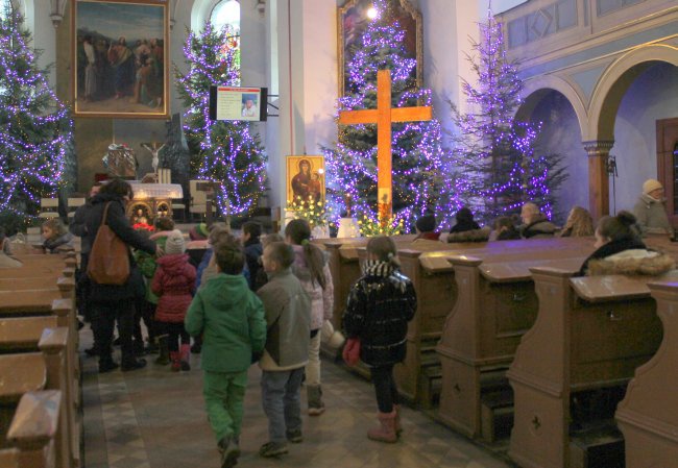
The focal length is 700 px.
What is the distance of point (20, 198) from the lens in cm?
1777

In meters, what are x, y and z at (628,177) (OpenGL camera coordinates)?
(5.85, 1.14, -14.13)

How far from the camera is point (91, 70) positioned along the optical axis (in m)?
17.0

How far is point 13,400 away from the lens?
2.43 m

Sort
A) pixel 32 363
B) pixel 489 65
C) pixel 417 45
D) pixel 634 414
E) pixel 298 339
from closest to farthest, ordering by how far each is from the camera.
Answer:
pixel 32 363 < pixel 634 414 < pixel 298 339 < pixel 489 65 < pixel 417 45

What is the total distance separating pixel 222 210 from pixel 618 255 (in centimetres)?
1611

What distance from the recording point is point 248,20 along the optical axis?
21625mm

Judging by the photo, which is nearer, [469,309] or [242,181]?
[469,309]

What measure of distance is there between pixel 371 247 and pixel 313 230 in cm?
885

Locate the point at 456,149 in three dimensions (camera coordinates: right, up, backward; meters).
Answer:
(2.35, 1.70, -14.02)

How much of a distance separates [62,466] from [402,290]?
218cm

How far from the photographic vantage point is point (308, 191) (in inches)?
555

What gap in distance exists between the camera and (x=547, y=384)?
3617 mm

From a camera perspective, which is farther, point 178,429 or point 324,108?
point 324,108

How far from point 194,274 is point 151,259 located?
813 mm

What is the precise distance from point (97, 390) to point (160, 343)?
91 centimetres

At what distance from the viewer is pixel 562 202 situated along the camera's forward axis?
15531 mm

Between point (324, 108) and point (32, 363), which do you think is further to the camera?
point (324, 108)

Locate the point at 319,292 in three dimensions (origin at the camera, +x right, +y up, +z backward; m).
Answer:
(-0.13, -0.39, -4.64)

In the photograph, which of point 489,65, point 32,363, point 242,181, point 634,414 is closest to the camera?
point 32,363

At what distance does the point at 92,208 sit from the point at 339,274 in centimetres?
221

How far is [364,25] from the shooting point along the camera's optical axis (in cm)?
1552

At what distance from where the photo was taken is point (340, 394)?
5.31 metres
